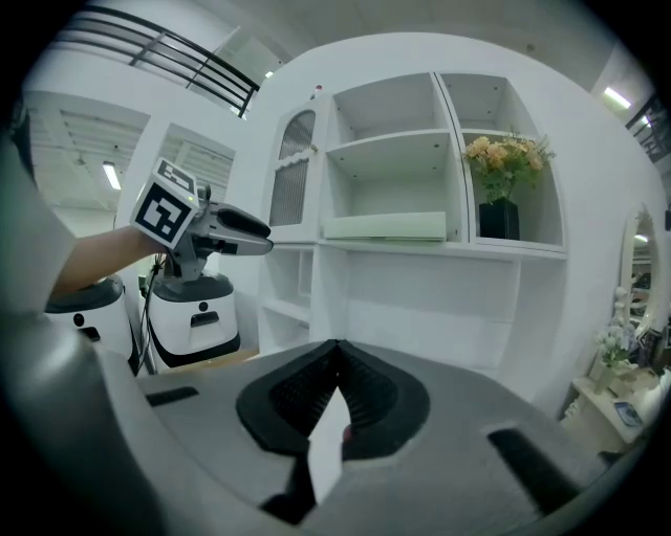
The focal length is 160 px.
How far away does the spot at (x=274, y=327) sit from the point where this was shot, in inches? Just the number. 26.4
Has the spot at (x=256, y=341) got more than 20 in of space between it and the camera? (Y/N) Y.
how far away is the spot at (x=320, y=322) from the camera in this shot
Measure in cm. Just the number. 53.2
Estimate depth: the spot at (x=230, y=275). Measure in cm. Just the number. 123.7
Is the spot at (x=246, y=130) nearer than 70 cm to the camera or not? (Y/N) N.
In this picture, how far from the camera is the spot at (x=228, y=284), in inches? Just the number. 34.9
